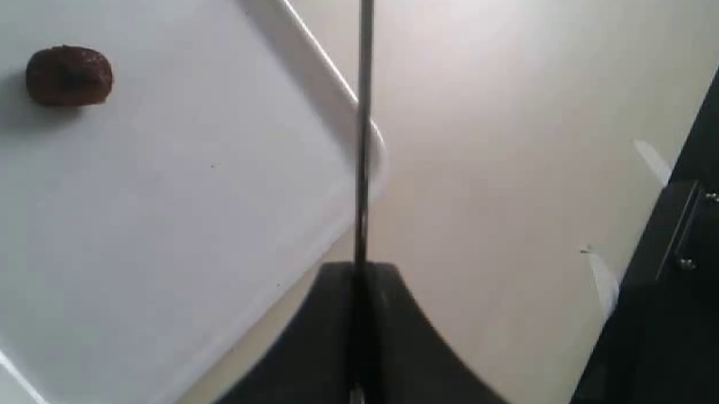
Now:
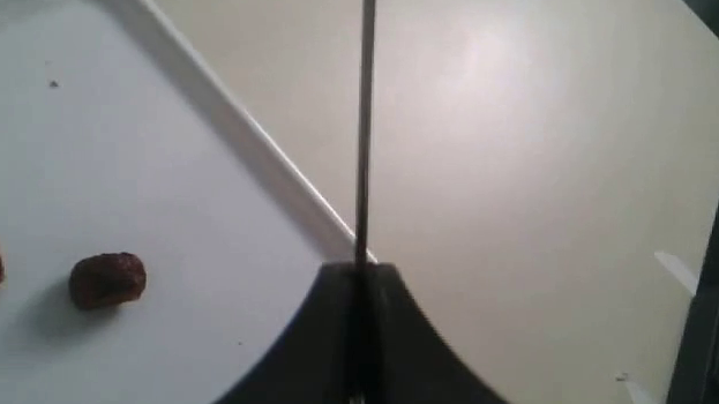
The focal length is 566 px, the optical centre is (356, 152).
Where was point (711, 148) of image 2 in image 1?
[704, 49]
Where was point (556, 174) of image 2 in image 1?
[551, 50]
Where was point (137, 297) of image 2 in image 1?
[102, 100]
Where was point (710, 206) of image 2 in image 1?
[693, 104]
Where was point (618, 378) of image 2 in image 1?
[581, 250]
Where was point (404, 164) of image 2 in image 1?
[398, 14]
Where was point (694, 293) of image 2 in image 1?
[665, 183]
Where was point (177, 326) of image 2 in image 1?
[145, 137]
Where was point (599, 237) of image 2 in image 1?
[583, 117]
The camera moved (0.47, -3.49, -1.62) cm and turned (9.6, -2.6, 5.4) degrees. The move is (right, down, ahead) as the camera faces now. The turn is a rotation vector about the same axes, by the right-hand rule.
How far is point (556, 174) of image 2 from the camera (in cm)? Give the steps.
In image 1: (551, 50)
Lens distortion: small
Without the rotation = (551, 50) rotated by (-9.6, 2.6, -5.4) degrees = (570, 126)
Disparity in y = 126 - 174 = -48 px
Pixels from centre = 126 - 152 = -26 px
Depth = (focal length · move down - pixels from centre · move ahead) / disparity = (566 · (-3.49) - (-26) · (-1.62)) / (-48) = (-1975.34 - 42.12) / (-48) = -2017.46 / (-48) = 42.0 cm
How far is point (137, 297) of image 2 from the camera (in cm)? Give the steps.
In image 1: (102, 100)
Lens distortion: small
Without the rotation = (102, 100) rotated by (-9.6, 2.6, -5.4) degrees = (133, 218)
Disparity in y = 218 - 297 = -79 px
Pixels from centre = 218 - 152 = 66 px
Depth = (focal length · move down - pixels from centre · move ahead) / disparity = (566 · (-3.49) - 66 · (-1.62)) / (-79) = (-1975.34 - (-106.92)) / (-79) = -1868.42 / (-79) = 23.7 cm
